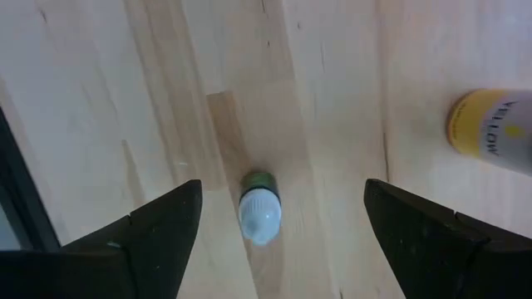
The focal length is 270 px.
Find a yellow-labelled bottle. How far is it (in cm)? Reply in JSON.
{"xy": [486, 133], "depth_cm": 11.5}
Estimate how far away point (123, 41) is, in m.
0.12
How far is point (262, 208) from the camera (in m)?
0.11
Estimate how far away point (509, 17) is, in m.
0.12
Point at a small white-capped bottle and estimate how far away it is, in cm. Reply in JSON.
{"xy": [259, 208], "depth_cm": 11.1}
